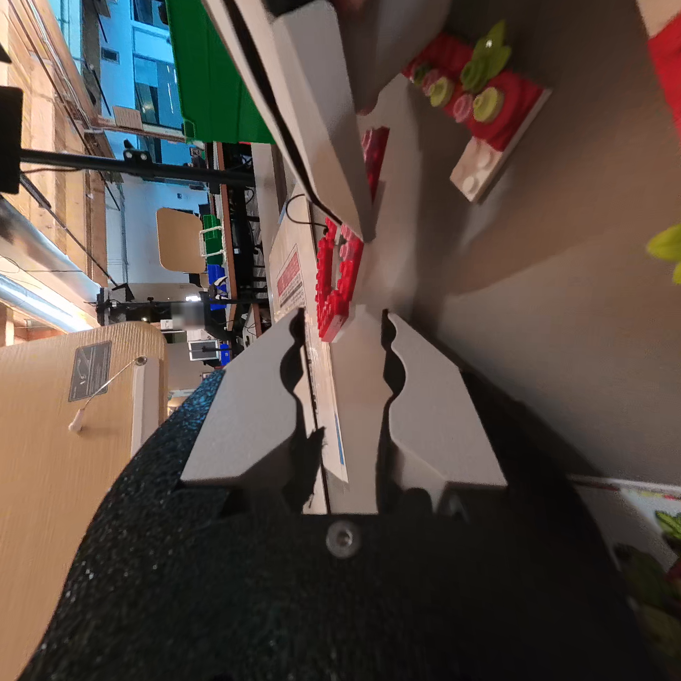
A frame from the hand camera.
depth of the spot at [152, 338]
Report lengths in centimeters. 35.5 centimeters
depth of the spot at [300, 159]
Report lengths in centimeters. 11.5 centimeters
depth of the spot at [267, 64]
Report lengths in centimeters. 7.7 centimeters
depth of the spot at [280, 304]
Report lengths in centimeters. 41.0 centimeters
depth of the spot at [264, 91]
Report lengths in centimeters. 10.4 centimeters
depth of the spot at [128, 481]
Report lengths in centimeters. 6.2 centimeters
